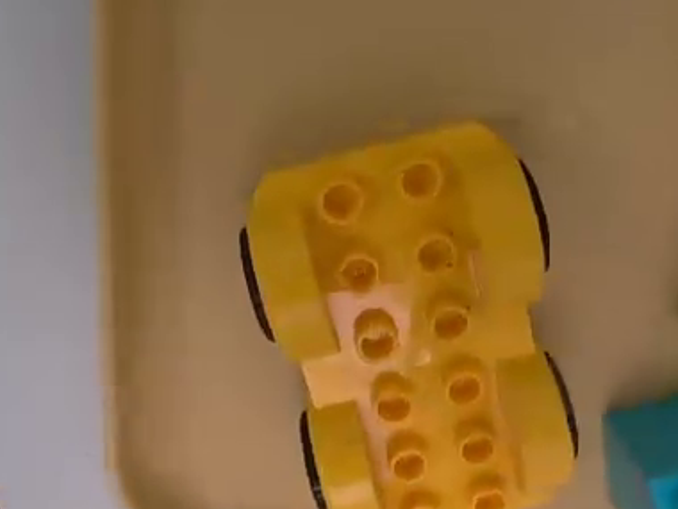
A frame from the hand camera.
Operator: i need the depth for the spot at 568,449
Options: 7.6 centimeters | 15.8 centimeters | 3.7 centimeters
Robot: 15.8 centimeters
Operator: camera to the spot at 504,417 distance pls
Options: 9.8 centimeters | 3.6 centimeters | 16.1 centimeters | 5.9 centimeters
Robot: 16.1 centimeters
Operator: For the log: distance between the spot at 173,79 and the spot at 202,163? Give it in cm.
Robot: 2.0 centimeters
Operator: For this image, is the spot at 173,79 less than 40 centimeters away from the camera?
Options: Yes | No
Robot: Yes
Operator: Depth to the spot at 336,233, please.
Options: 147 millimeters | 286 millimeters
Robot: 147 millimeters
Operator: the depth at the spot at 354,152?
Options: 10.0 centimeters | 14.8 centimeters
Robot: 14.8 centimeters
